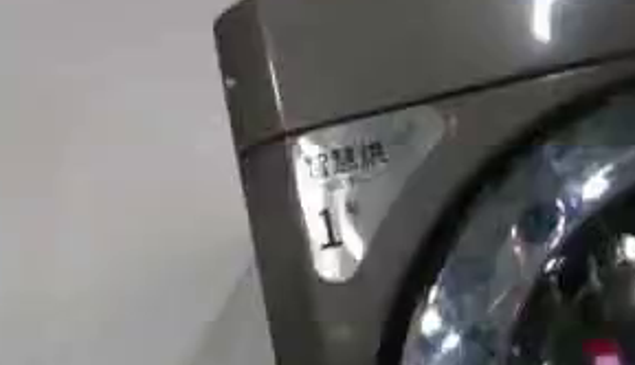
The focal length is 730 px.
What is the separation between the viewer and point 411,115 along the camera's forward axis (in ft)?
1.886

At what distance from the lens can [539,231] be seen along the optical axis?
0.522 metres

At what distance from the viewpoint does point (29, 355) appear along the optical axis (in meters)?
1.316

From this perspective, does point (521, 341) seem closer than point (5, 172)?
Yes

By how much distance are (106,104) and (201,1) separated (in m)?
0.280

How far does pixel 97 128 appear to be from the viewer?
4.629 ft

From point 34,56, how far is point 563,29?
1.163m

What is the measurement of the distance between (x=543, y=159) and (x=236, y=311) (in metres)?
0.867

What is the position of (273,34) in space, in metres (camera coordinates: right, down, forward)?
(-0.037, -0.120, 0.599)

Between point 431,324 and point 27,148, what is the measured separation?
3.686 feet

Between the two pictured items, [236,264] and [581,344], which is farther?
[236,264]

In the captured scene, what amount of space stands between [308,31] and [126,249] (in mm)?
873

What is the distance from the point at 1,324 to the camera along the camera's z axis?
133.1cm

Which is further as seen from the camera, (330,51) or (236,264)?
(236,264)

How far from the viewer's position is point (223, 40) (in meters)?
0.624

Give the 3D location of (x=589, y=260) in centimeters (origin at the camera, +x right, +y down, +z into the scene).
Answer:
(18.9, 5.6, 53.3)

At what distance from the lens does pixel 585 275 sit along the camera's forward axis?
1.753 feet

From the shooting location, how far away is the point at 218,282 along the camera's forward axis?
133.1 centimetres

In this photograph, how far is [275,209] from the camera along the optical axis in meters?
0.580

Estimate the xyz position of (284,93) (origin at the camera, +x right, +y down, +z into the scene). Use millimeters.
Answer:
(-28, -71, 588)

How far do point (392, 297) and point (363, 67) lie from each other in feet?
0.597
